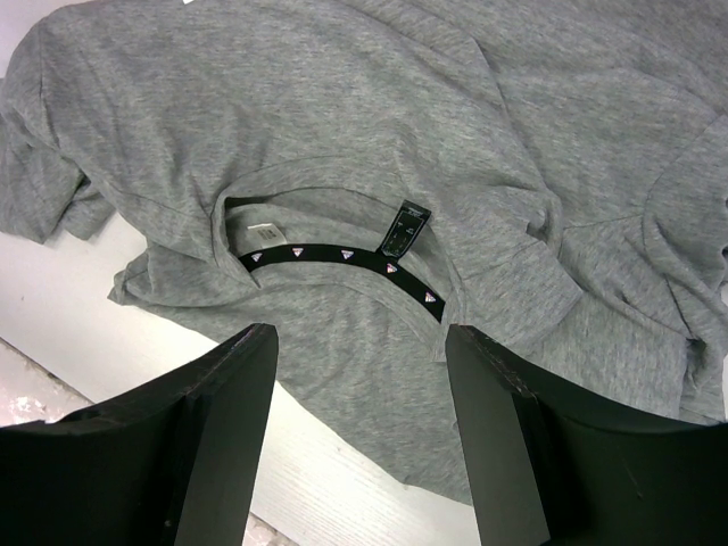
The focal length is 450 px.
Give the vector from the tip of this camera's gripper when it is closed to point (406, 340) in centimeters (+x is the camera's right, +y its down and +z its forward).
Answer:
(3.1, 2.6, 15.1)

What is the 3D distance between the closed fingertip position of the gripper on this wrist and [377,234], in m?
0.135

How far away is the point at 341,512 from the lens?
334 mm

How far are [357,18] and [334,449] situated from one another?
11.36 inches

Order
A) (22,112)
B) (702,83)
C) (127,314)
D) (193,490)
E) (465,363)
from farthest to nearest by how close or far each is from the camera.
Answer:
1. (127,314)
2. (22,112)
3. (702,83)
4. (465,363)
5. (193,490)

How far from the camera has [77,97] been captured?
0.921ft

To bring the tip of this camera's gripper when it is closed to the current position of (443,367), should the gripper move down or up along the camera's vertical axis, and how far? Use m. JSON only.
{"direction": "down", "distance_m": 0.044}

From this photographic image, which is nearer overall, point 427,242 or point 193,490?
point 193,490

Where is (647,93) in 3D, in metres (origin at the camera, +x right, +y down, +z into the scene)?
(0.147, -0.091, 0.226)

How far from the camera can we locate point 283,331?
30.8 cm

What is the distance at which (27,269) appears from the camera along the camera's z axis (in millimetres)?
352

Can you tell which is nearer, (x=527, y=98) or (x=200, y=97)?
(x=527, y=98)

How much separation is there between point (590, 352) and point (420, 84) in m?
0.180

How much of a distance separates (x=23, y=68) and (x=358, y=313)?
10.16 inches

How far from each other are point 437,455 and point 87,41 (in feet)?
1.142

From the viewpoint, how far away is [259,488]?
343 mm

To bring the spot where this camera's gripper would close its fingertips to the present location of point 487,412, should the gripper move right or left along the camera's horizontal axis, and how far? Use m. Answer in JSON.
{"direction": "right", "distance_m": 0.029}

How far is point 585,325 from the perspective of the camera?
25.3cm

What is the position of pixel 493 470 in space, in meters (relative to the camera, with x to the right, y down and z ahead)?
(0.030, 0.044, 0.099)

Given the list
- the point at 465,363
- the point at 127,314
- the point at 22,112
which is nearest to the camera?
the point at 465,363

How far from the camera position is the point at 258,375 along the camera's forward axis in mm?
129

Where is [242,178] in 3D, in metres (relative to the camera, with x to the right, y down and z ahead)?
(-0.077, -0.061, 0.295)

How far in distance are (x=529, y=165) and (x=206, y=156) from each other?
0.658ft

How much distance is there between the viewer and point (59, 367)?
0.359 meters

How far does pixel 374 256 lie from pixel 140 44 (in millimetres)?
195

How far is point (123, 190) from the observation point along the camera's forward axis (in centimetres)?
29.5
